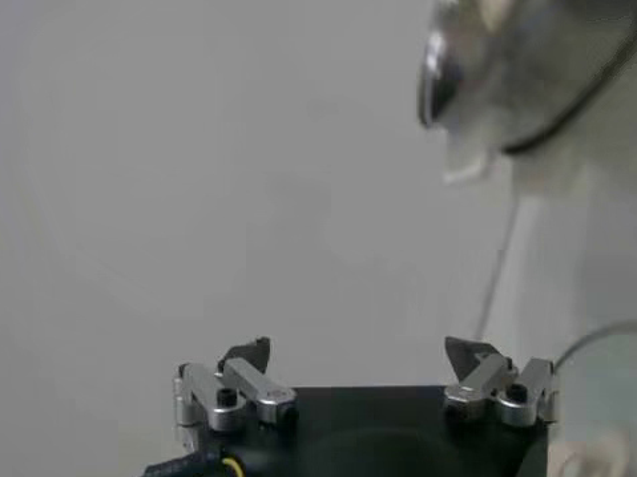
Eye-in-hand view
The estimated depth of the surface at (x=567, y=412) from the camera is 42.2cm.
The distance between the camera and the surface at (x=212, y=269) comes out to 64.6cm.
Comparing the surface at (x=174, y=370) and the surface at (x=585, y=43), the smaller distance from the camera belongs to the surface at (x=585, y=43).
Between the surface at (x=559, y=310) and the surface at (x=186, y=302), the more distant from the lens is the surface at (x=186, y=302).
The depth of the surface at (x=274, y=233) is 64.6cm.
